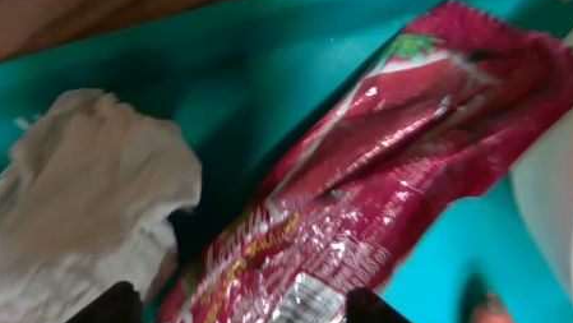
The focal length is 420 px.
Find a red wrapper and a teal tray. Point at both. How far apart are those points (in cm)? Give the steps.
Red wrapper: pixel (474, 81), depth ≈ 9.3 cm
Teal tray: pixel (235, 68), depth ≈ 11.7 cm
Offset across the image ≈ 5.5 cm
Depth offset = 11.7 − 9.3 = 2.4 cm
Straight-line distance = √(offset across the image² + depth offset²) = √(5.5² + 2.4²) = 6.0 cm
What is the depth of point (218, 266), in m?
0.11
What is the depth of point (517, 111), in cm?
8.3
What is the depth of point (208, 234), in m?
0.14
